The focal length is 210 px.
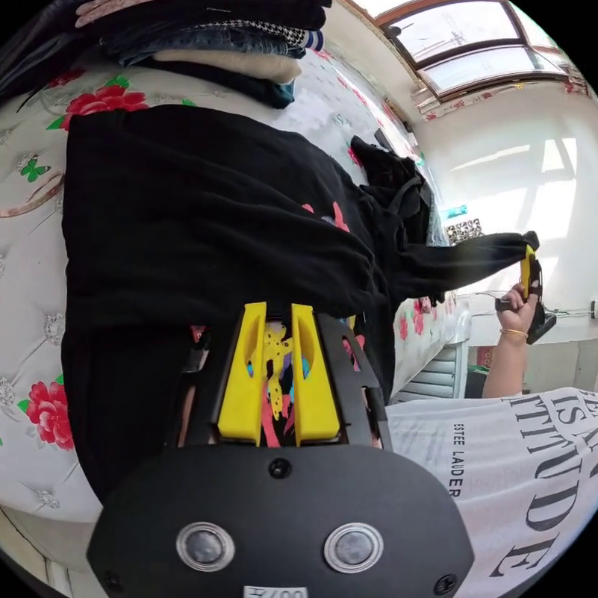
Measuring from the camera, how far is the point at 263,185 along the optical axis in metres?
0.285

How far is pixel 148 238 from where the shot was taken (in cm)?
19.9

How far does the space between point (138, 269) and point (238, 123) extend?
0.962 ft

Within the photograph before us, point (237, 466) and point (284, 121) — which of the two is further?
point (284, 121)

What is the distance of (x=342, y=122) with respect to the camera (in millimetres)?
627

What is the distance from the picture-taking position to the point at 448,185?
5.340ft

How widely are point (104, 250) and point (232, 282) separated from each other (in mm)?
160

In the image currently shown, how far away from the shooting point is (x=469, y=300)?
5.226ft

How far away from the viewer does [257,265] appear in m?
0.276

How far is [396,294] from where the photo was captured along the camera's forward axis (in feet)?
1.686

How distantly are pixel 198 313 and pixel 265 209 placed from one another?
0.165 metres

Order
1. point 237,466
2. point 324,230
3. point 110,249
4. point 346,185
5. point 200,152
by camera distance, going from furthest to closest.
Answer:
point 346,185 → point 324,230 → point 200,152 → point 110,249 → point 237,466

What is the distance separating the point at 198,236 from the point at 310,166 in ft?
0.847

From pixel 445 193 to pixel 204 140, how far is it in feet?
7.563

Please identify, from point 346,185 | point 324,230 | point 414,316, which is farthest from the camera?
point 414,316

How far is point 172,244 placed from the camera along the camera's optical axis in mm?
216

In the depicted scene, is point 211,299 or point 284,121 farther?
point 284,121

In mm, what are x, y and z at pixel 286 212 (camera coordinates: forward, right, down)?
(295, -18, -128)

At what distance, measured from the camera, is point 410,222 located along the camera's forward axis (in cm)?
71.1

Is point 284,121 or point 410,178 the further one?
point 410,178

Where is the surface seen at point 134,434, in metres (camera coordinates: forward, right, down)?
(0.168, -0.196, 0.163)

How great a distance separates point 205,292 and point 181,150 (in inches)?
8.18

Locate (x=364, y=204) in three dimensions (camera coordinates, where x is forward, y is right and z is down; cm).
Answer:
(53.0, 18.2, -25.8)
